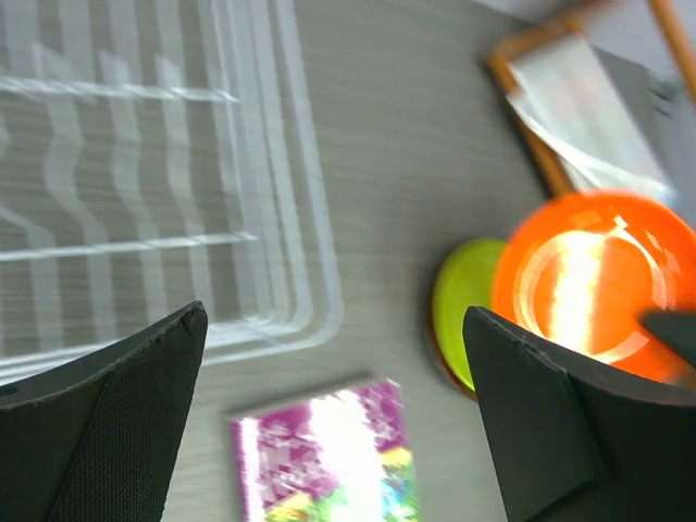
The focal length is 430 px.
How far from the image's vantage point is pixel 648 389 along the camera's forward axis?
7.5cm

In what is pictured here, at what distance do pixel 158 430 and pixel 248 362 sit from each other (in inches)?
8.44

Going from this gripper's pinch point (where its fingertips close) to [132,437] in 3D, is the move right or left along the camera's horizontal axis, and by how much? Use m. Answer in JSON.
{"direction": "left", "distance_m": 0.046}

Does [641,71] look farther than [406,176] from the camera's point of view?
Yes

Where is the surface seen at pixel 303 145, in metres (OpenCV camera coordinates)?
(-0.039, -0.102, 0.369)

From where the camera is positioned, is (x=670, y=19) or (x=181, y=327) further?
(x=670, y=19)

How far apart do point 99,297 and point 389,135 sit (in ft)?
0.929

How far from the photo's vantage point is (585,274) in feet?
1.018

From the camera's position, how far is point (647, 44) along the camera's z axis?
0.587 meters

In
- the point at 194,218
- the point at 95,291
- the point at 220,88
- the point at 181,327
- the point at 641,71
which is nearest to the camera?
the point at 181,327

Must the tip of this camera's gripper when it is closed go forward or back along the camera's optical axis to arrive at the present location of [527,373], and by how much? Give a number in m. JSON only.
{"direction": "back", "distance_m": 0.048}

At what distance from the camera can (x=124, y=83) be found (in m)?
0.311

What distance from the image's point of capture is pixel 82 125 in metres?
0.295

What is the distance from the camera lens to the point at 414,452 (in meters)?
0.369

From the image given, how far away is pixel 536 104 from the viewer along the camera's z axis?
0.458 m

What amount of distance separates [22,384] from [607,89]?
62.4cm

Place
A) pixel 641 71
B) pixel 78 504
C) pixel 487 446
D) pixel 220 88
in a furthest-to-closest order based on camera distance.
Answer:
pixel 641 71 > pixel 487 446 > pixel 220 88 > pixel 78 504

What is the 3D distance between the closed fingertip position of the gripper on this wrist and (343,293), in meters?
0.214

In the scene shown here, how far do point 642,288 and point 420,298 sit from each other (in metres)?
0.173

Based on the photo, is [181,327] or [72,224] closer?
[181,327]

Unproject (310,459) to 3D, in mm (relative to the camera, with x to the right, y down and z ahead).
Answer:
(-28, 140, 303)

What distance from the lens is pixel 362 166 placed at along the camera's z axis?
0.392 metres

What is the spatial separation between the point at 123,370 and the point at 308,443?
0.783 ft

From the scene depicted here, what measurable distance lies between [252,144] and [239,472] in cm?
24.7

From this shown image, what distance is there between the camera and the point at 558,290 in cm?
31.2

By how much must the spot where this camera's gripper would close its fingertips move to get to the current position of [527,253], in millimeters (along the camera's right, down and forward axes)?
(128, -25, 148)

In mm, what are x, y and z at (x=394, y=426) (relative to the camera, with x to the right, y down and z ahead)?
(35, 128, 332)
